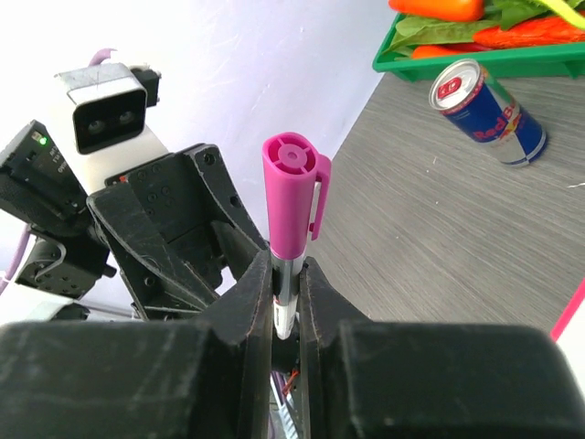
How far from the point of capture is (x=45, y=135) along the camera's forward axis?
0.240m

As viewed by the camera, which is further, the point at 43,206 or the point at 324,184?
the point at 43,206

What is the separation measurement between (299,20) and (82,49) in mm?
367

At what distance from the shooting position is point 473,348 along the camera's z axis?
0.032m

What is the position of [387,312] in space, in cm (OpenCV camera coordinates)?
(12.3, 12.3, 47.1)

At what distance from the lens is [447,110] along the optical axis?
32.8 centimetres

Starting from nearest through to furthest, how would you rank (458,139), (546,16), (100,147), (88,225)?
(100,147), (88,225), (546,16), (458,139)

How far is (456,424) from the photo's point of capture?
0.028 metres

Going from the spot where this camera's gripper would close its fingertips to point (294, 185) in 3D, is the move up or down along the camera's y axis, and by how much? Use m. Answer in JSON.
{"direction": "up", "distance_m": 0.026}

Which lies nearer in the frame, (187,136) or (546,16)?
(546,16)

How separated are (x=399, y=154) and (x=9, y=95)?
2.043 ft

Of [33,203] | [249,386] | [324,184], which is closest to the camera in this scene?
[249,386]

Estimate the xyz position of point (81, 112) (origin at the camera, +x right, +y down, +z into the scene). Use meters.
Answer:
(-0.107, -0.054, 0.179)

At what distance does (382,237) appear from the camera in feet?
1.732

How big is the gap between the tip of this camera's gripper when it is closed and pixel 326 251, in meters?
0.487

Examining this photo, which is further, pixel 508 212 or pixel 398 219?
pixel 398 219

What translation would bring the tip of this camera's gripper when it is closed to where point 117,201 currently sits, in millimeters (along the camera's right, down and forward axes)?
(-94, -28, 46)

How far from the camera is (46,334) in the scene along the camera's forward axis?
0.033 metres

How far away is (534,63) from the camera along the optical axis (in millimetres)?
380

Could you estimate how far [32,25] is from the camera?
0.533 m

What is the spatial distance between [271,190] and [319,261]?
555 millimetres

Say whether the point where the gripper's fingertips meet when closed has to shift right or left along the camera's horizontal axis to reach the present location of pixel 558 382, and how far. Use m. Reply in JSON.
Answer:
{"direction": "right", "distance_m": 0.025}

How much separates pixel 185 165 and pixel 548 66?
0.392 metres

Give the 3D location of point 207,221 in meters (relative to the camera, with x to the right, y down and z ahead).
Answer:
(-0.055, 0.002, 0.227)

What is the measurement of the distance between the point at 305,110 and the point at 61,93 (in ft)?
1.928

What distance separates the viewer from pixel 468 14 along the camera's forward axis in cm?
42.3

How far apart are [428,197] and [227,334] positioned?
458 mm
